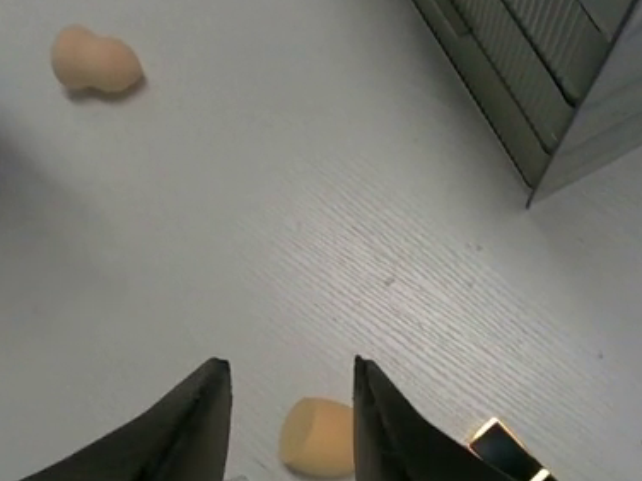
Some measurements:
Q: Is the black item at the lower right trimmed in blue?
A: No, its trim is gold, not blue.
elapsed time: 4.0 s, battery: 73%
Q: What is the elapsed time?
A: The elapsed time is 4.0 s.
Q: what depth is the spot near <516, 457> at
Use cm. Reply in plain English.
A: Seen from the camera, the spot near <516, 457> lies at a depth of 33.6 centimeters.
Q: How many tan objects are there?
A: Two tan objects.
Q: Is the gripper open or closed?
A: It is open.
